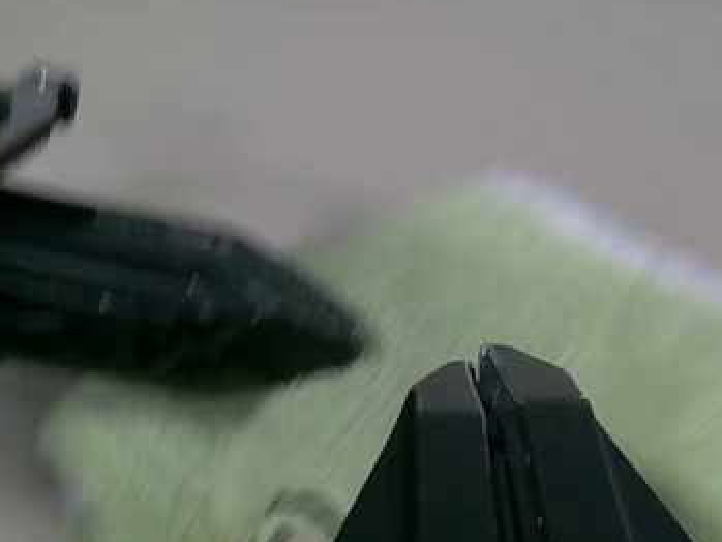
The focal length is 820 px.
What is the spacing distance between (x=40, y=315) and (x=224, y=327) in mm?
33

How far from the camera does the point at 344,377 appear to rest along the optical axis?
174 mm

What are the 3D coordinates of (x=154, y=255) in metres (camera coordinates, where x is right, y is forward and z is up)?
(-0.040, 0.162, 0.003)

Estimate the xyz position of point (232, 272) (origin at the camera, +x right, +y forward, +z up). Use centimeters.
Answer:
(-2.5, 16.3, 0.0)

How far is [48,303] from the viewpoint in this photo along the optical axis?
0.15 metres

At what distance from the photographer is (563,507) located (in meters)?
0.06

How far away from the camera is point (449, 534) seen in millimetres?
63

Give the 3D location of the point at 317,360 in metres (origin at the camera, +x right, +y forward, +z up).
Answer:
(-0.009, 0.167, -0.019)

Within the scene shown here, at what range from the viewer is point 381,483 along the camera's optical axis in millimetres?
72

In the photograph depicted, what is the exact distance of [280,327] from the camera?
160 millimetres

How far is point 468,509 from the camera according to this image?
6.5cm

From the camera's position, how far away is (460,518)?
0.06m

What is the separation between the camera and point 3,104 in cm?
16.5
